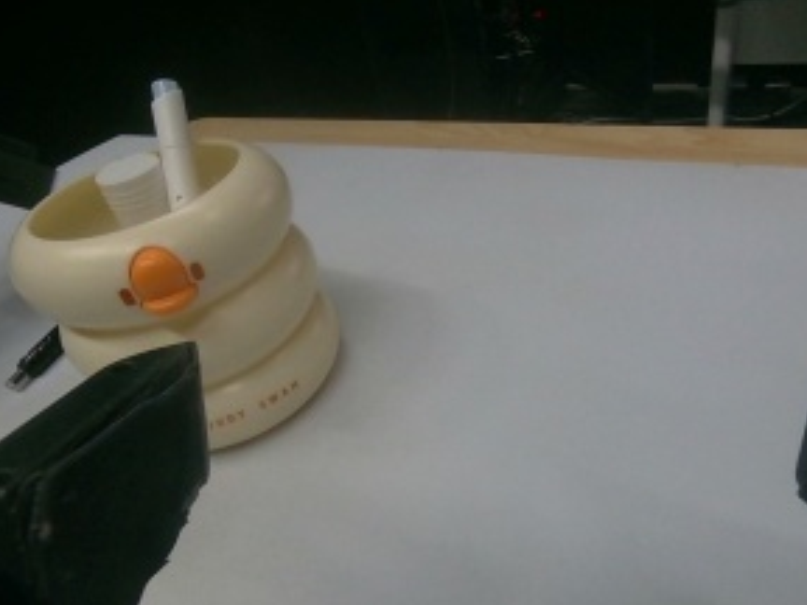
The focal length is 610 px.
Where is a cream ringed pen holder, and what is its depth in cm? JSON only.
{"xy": [197, 275], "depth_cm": 19.7}
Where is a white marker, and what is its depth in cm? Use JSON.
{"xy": [169, 116], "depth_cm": 22.1}
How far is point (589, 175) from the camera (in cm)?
37.5
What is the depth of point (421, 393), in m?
0.253
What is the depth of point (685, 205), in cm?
32.6
